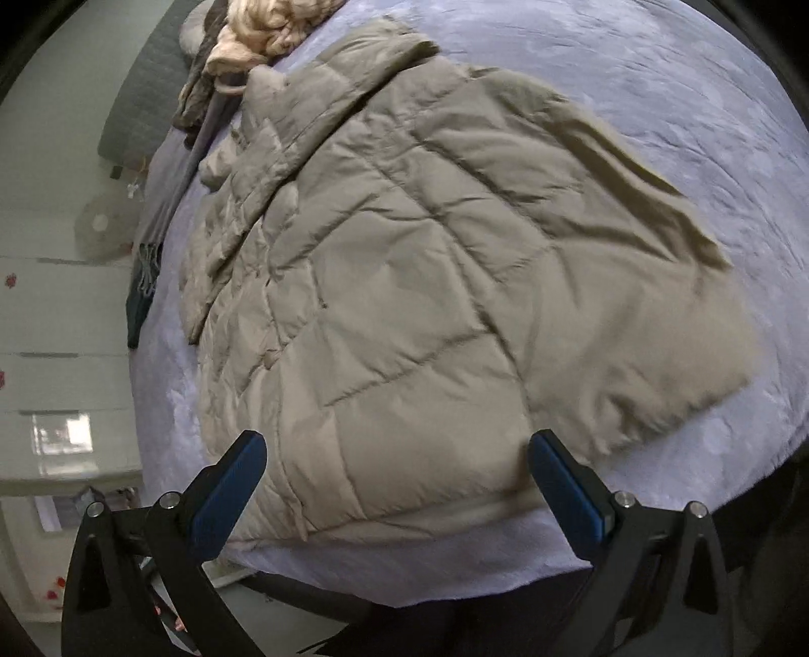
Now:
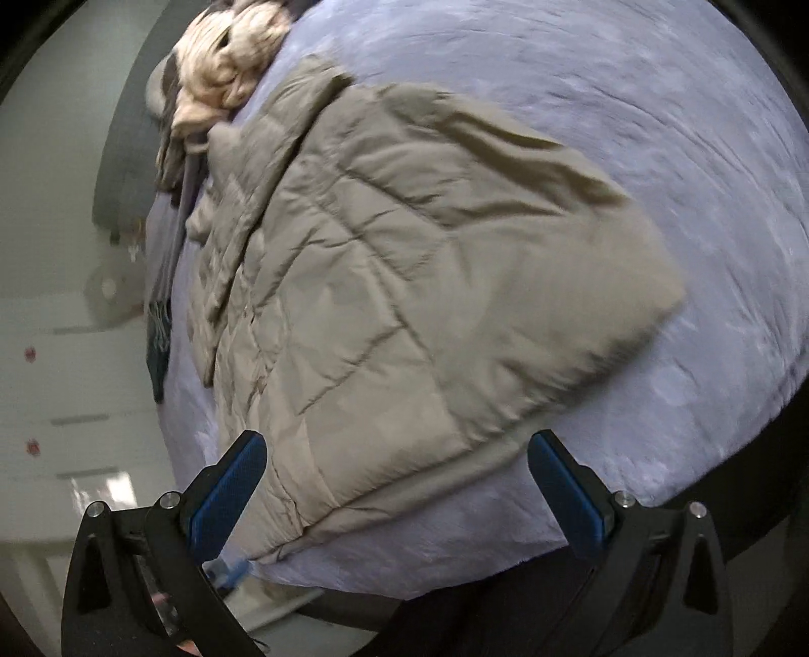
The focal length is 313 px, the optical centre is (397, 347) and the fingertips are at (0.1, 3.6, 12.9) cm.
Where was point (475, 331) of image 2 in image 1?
[580, 356]
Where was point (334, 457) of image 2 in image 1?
[376, 466]
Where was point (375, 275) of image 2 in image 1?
[456, 265]
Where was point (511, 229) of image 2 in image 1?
[625, 261]
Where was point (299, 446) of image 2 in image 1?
[322, 444]
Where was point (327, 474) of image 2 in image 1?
[361, 484]
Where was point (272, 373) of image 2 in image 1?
[288, 348]
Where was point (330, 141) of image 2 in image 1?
[407, 105]
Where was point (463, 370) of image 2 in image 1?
[563, 396]
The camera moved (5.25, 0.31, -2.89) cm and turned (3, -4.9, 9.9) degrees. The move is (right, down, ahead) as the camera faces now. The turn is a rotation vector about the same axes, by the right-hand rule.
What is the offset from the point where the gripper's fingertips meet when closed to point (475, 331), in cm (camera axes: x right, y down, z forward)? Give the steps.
Match in image 1: (580, 356)
Lens distortion: too large to triangulate
Depth ≈ 14.5 cm
Right of the camera = (x - centre x) · depth / focal length = (475 - 397) · 14.5 / 313 = 3.6 cm
Down from the camera = (y - centre y) · depth / focal length = (331 - 347) · 14.5 / 313 = -0.7 cm
From the fingertips = (right, down, depth) - fingertips = (3.6, -0.7, 14.5) - (0.1, 3.6, 12.9) = (3.5, -4.3, 1.6) cm
Is that point where the fingertips would close? no
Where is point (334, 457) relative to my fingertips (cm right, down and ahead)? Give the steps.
Match in image 1: (376, 466)
Lens distortion: small
Without the rotation = (376, 466) rotated by (-3, 4.9, -9.9) degrees = (425, 485)
Disparity in x = 425 - 334 = 91 px
Pixels from centre = 425 - 397 = 28 px
Depth = (focal length · move right - pixels from centre · move ahead) / disparity = (313 · 5.25 - 28 · (-2.89)) / 91 = (1643.25 - (-80.92)) / 91 = 1724.17 / 91 = 18.9 cm
Right of the camera ≈ -4.0 cm
Down from the camera ≈ 7.0 cm
From the fingertips = (right, down, depth) - fingertips = (-4.0, 7.0, 18.9) - (0.1, 3.6, 12.9) = (-4.1, 3.4, 6.0) cm
Is that point where the fingertips would close? no
